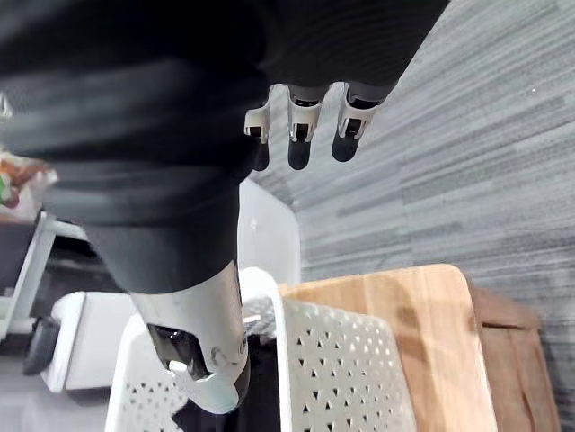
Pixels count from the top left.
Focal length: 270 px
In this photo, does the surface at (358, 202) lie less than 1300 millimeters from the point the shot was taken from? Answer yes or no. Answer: Yes
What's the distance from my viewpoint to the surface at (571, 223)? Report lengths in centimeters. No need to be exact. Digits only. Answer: 47
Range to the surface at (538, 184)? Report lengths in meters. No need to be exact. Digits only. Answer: 0.53
